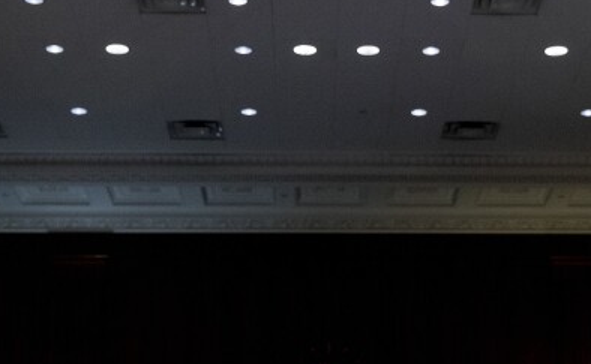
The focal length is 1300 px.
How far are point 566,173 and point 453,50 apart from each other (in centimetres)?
265

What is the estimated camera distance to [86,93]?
10.7 meters

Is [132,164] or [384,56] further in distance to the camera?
[132,164]

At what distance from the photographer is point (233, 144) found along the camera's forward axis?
38.2 ft

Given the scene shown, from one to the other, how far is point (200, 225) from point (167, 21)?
3.78 metres

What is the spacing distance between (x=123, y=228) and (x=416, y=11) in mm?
4797

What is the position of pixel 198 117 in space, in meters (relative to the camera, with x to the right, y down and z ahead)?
(-0.82, -0.55, 11.14)

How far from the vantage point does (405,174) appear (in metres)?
11.9

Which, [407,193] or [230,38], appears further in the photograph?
[407,193]

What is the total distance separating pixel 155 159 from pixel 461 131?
280 centimetres

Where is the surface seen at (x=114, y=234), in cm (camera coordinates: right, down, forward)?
(-180, 52, 1296)

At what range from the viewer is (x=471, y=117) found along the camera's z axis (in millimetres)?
10977

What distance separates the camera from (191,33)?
961cm

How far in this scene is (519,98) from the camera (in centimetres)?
1057

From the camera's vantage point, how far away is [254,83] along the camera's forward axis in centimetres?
1043

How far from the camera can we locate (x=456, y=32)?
9.50 metres

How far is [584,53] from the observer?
385 inches

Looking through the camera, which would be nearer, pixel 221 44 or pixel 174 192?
pixel 221 44

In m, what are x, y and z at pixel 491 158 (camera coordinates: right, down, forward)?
(1.77, -0.22, 11.76)

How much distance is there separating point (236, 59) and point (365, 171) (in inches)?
92.6

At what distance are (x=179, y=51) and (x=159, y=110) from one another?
116 cm
